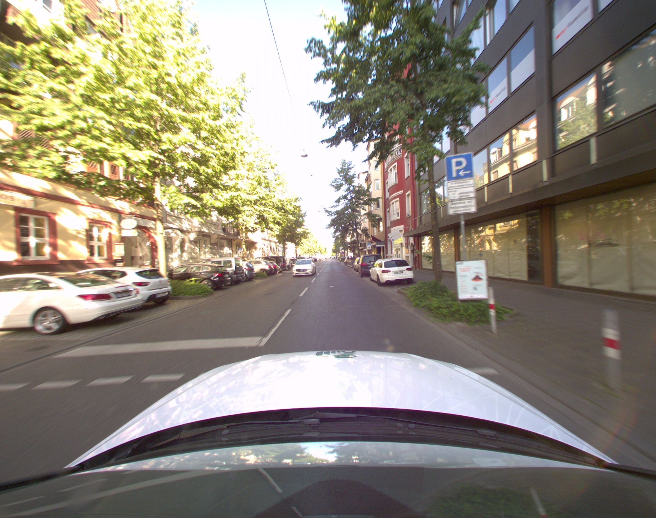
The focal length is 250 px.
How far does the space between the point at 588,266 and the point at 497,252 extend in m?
3.81

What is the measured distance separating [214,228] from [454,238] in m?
21.7

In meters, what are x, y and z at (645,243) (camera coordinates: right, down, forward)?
(7.41, -0.32, 5.82)

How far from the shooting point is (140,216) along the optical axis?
52.7 ft

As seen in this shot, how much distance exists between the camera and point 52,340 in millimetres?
5355

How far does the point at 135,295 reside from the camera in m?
6.96

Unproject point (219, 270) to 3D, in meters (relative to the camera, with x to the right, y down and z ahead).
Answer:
(-5.99, 0.70, 13.05)

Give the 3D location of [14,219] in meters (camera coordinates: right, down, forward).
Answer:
(-12.54, -1.46, 9.66)

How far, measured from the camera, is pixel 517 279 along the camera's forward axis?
982 cm

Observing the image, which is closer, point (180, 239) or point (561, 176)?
point (561, 176)

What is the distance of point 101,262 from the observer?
13.3m

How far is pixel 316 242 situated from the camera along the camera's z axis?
260 ft

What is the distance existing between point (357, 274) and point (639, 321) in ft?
59.7

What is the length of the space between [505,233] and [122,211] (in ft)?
67.4

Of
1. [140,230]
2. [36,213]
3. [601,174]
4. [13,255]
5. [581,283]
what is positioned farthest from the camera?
[140,230]

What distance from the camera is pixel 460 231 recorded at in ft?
45.9

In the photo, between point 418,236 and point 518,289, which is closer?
point 518,289

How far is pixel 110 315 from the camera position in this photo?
241 inches

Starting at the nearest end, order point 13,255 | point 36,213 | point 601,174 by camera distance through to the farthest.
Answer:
point 601,174, point 13,255, point 36,213

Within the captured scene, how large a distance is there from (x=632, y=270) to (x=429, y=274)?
938 cm

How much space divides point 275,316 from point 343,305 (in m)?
2.23

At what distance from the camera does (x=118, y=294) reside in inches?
251

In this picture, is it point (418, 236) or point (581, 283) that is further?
point (418, 236)
